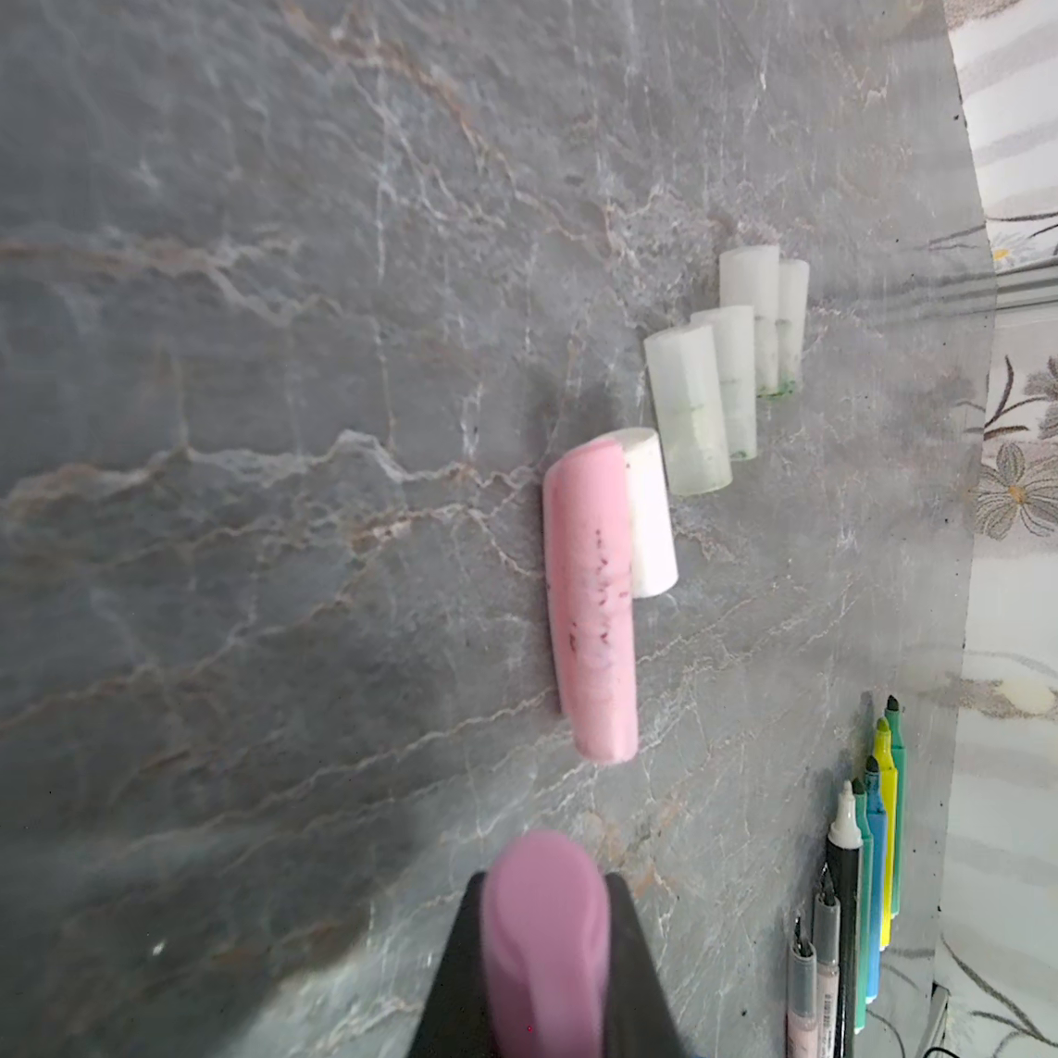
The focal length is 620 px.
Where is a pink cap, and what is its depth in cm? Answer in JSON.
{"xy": [589, 616], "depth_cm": 11.4}
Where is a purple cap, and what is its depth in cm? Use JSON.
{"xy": [545, 952], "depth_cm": 7.0}
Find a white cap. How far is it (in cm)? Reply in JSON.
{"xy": [647, 519], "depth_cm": 12.6}
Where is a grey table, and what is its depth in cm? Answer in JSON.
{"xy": [27, 482], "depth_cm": 6.2}
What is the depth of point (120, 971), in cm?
7.1
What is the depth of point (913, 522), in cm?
38.7
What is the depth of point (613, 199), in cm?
13.2
